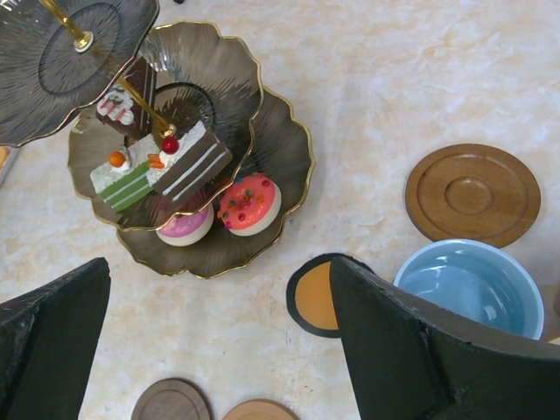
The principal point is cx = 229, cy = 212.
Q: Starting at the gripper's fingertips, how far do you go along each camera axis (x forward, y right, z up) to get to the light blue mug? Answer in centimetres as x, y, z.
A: (17.7, 20.4, -3.2)
